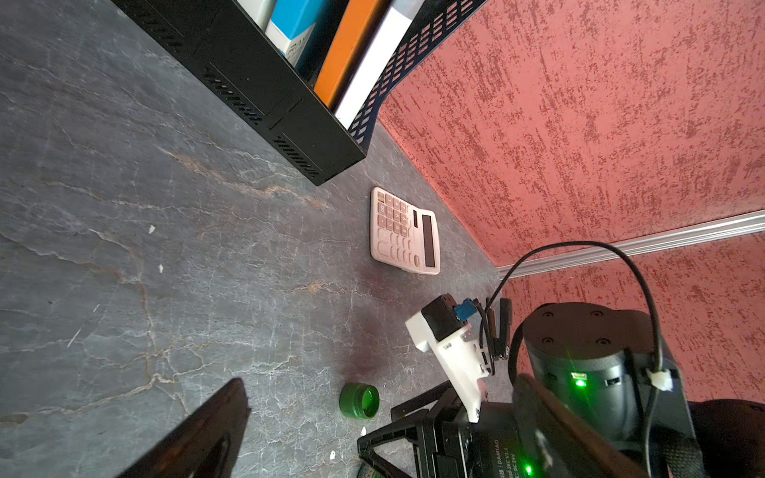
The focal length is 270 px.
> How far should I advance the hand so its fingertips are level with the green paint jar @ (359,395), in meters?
Around 0.123 meters forward.
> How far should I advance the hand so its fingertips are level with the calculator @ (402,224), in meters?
Around 0.352 meters forward.
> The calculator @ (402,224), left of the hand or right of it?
That's right.
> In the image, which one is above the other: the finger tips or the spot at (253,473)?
In the image, the finger tips are above the spot at (253,473).
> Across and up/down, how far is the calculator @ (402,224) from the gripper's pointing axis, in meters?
Move the gripper 0.038 meters right and 0.100 meters down.
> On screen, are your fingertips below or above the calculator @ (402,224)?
The fingertips appear below the calculator @ (402,224) in the 2D image.
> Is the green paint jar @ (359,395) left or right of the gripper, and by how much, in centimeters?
2.1 centimeters left, more or less.
